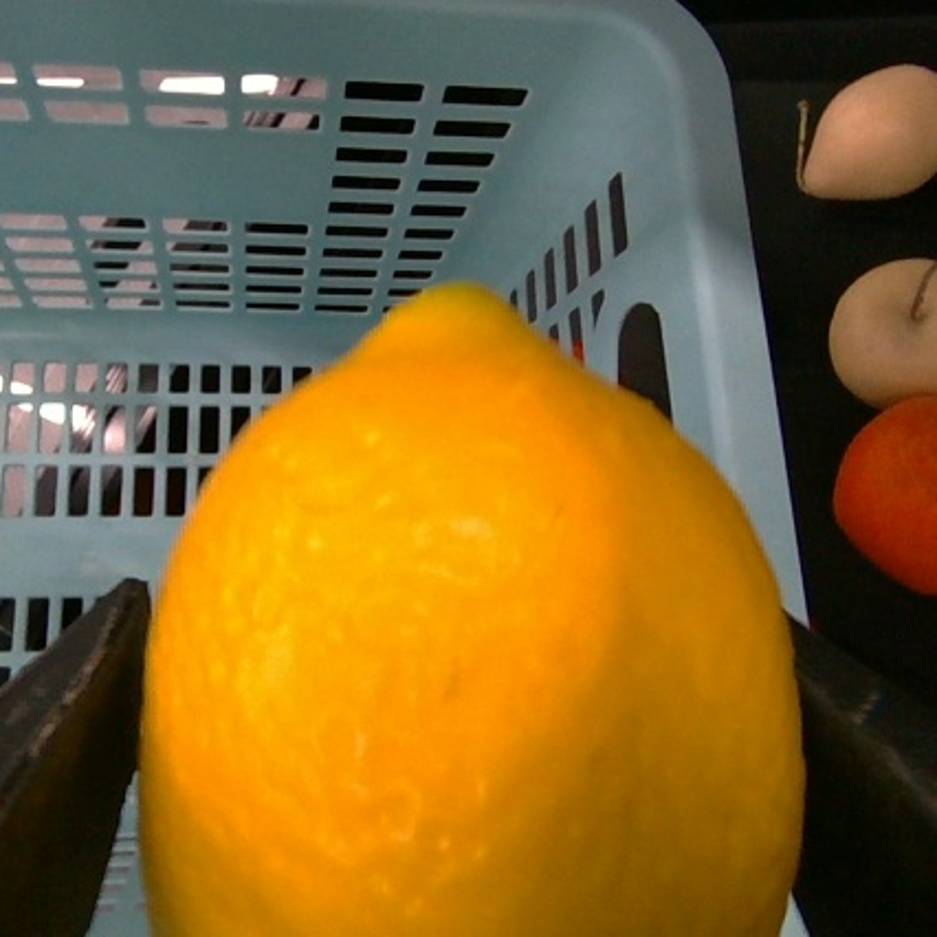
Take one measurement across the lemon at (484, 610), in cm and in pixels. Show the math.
True size ≈ 5.6 cm
Opposite edges: (155, 610), (781, 610)
Size in pixels = 781 − 155 = 626 px
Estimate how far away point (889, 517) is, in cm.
43.0
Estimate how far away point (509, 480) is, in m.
0.07
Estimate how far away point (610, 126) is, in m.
0.24
